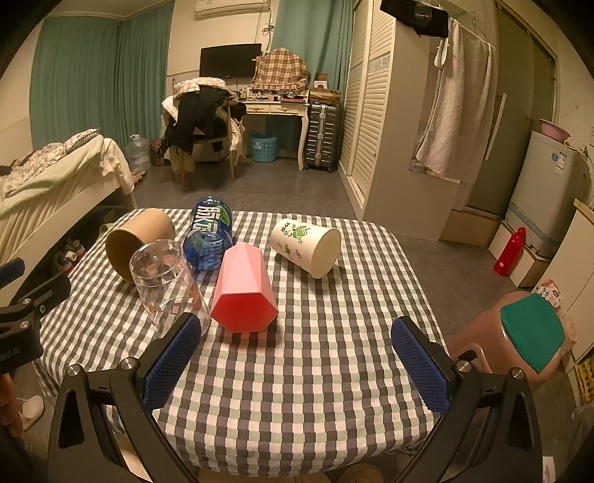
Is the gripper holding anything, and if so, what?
No, the gripper's jaws are open and it is not holding anything.

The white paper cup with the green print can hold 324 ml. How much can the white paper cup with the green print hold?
324 ml

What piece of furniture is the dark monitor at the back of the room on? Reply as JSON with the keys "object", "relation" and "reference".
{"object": "monitor", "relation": "on", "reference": "desk"}

Give the 3D distance separating the blue bottle located at [210, 234] and the pink faceted cup located at [243, 294].
0.11 meters.

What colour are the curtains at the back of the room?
Green-blue (teal)

